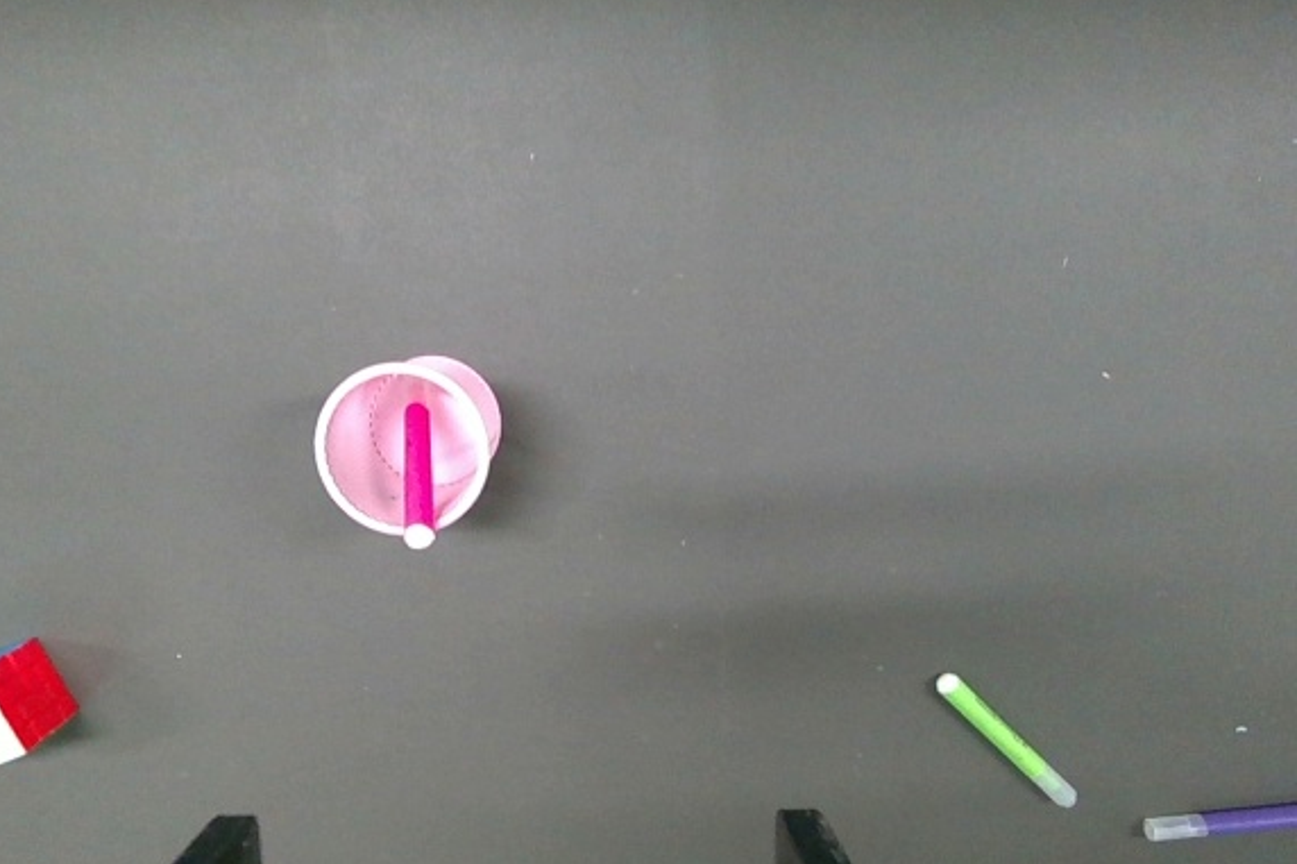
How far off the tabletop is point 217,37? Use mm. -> 0
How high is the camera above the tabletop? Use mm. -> 543
